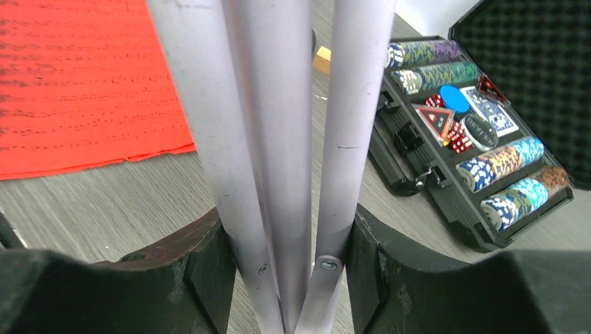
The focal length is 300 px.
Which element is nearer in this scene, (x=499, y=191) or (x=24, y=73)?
(x=24, y=73)

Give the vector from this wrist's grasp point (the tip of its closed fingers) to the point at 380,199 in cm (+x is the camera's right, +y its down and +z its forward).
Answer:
(11.1, 2.4, 24.0)

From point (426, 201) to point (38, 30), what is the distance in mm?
531

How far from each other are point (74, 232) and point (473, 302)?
0.324 m

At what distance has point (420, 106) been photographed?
41.3cm

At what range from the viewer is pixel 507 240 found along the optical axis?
0.345 metres

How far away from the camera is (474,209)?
1.153 feet

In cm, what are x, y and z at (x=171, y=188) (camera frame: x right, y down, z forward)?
(-13.3, 2.1, 31.6)

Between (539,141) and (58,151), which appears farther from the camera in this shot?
(539,141)

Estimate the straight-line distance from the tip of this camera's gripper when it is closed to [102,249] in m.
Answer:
0.221

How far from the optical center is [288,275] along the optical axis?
0.126 m

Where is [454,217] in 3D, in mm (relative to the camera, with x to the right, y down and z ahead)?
(196, 62, 375)

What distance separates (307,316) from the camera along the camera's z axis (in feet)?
0.445

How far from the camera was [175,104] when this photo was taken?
1.189ft

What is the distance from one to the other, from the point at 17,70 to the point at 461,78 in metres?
0.577

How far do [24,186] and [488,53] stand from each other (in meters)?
0.657

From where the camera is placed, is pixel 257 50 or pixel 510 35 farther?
pixel 510 35

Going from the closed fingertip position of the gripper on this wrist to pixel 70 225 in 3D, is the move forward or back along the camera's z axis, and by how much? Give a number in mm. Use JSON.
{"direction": "forward", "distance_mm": 124}

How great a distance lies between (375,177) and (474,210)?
0.121 m

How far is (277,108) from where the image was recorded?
81mm

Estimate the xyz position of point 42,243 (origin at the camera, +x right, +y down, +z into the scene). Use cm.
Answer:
(-22.2, 6.6, 26.1)

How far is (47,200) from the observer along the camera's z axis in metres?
0.277

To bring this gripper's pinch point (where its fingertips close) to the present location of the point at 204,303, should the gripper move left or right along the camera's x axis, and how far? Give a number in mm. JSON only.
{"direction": "left", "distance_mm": 24}

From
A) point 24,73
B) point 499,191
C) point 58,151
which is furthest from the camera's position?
point 499,191

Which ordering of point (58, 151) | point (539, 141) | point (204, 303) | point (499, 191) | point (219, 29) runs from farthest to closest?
point (539, 141) > point (499, 191) > point (58, 151) > point (204, 303) > point (219, 29)

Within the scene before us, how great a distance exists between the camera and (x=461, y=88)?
1.497ft

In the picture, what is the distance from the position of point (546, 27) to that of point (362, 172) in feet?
1.792
